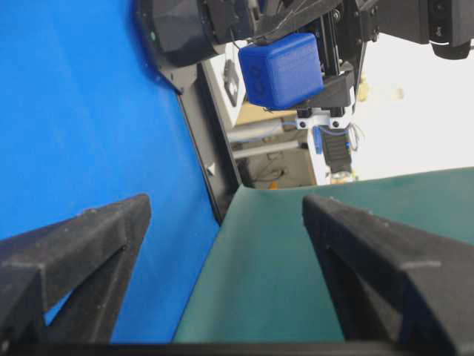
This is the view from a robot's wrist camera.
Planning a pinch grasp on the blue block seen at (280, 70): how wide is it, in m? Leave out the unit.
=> 0.051
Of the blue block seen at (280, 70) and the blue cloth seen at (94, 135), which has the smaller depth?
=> blue block
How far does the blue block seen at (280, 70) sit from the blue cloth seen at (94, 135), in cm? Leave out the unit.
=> 31.7
